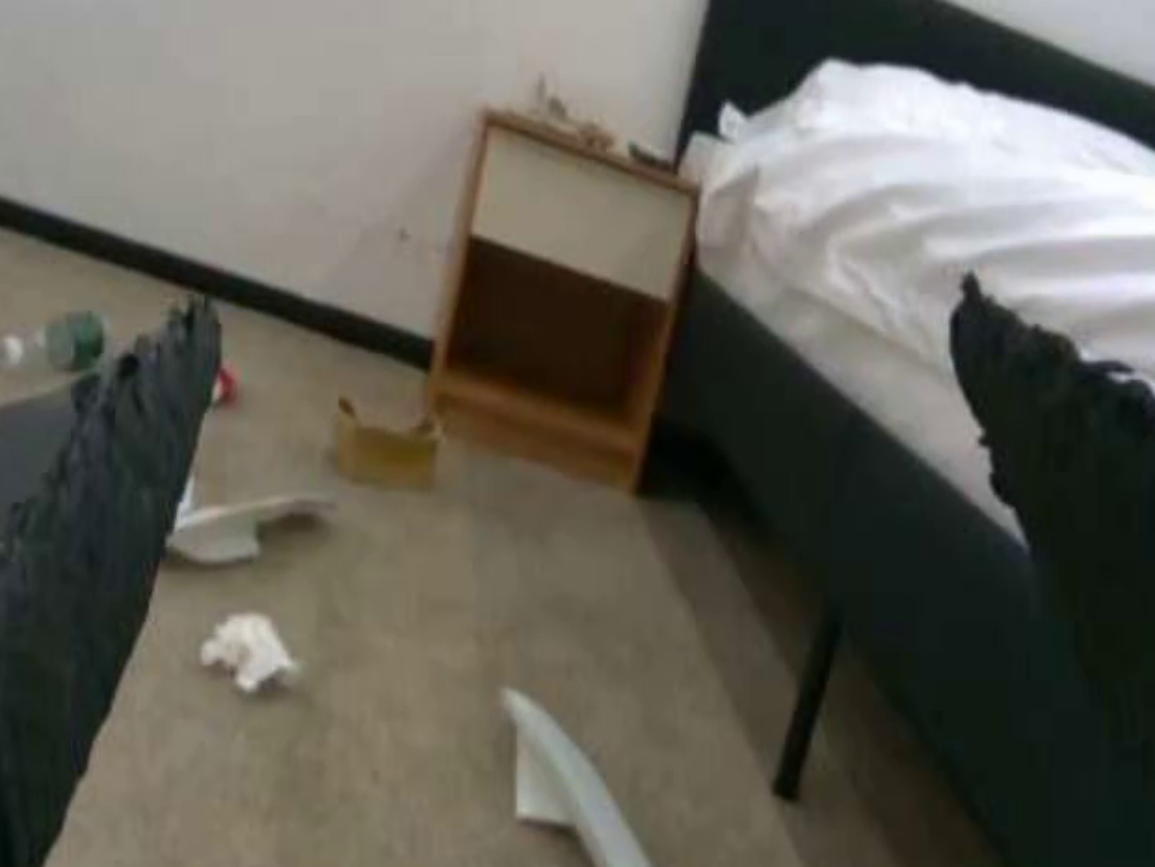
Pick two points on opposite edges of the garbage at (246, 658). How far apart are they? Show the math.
True span ≈ 6.9 cm
Edge pixels: (223, 622), (263, 685)
Apparent span = √((263 - 223)² + (685 - 622)²) = 75 px
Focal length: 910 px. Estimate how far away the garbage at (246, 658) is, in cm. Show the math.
Depth = focal length · true span / apparent span = 910 · 6.9 / 75 = 83.7 cm
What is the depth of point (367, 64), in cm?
182.4
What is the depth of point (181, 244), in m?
1.85
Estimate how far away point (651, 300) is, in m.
1.68
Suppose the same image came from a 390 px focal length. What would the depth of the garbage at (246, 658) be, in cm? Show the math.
Depth = focal length · true span / apparent span = 390 · 6.9 / 75 = 35.9 cm
